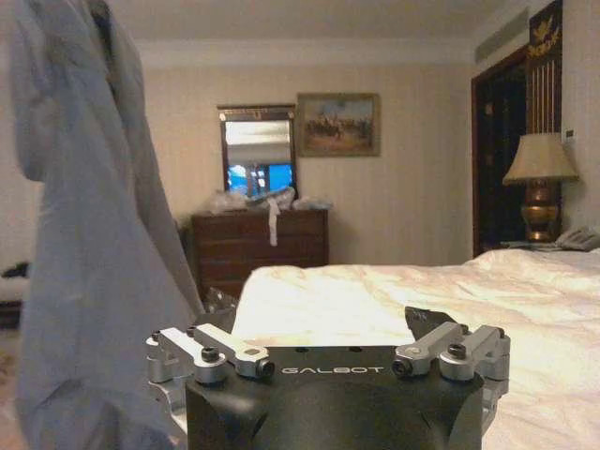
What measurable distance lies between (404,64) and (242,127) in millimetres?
1773

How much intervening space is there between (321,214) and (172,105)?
6.009 ft

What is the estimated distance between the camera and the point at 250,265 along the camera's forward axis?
3.230 meters

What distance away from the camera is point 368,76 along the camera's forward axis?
3719 millimetres

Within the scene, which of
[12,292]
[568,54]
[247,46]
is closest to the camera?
[568,54]

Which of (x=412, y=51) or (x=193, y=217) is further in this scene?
(x=412, y=51)

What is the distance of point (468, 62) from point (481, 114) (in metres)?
0.588

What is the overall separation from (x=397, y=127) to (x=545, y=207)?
5.615ft

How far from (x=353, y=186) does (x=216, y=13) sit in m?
1.980

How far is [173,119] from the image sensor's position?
360.7cm

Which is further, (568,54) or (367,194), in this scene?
(367,194)

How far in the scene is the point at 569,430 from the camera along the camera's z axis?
0.500 meters

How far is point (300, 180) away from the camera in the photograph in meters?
3.735

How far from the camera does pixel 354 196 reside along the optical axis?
379.0 cm

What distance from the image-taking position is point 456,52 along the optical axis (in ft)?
12.371

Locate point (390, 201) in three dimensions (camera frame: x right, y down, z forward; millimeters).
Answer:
(921, -291, 3821)

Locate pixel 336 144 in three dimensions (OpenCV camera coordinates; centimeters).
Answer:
(35.1, -85.2, 373.1)

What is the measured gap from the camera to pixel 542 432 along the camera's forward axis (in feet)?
1.628

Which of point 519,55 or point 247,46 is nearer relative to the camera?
point 519,55

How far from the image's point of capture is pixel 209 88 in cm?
361.4

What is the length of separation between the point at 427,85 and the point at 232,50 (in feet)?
6.523

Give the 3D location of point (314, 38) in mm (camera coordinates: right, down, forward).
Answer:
(129, -1866, 3603)

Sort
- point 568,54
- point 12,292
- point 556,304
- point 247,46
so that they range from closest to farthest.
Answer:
point 556,304 < point 568,54 < point 12,292 < point 247,46
